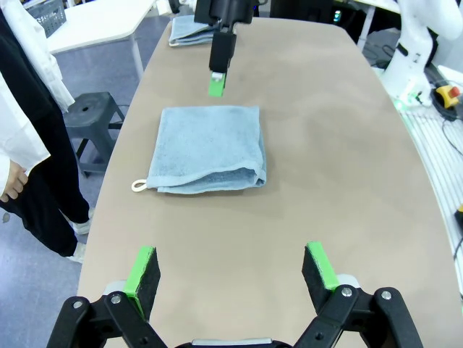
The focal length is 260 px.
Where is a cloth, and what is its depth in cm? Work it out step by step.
Position in the image: (210, 148)
Opposite edges: (154, 151), (263, 148)
Size in pixels = sqrt((263 - 154)**2 + (151 - 148)**2) = 109 px
Real size ~ 18.7 cm
Distance = focal length * real size / size in pixels = 260 * 18.7 / 109 = 44.6 cm
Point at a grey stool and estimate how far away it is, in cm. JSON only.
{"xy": [87, 119], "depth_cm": 116.5}
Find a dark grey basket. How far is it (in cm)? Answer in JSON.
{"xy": [48, 14], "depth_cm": 80.7}
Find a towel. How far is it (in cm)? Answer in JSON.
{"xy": [187, 32], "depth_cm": 64.8}
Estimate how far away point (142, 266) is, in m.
0.112
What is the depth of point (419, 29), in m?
0.545
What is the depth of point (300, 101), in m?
0.512
